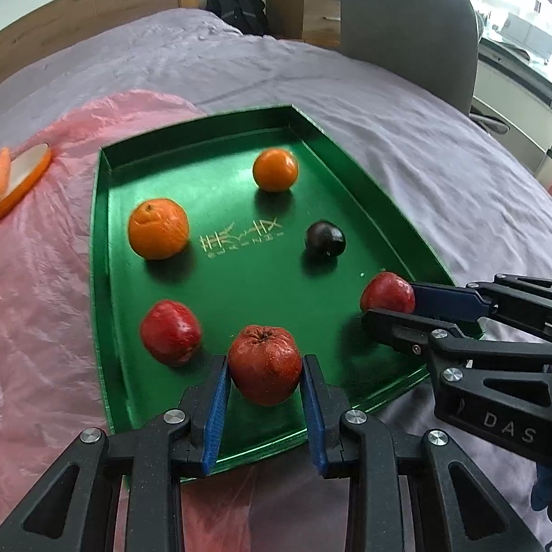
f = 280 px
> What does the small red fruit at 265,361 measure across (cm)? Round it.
3
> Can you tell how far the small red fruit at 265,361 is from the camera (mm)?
106
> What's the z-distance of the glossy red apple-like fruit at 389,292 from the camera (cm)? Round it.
14
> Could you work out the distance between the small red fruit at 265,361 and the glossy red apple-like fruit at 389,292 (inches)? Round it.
3
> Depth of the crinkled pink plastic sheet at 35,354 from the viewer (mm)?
155
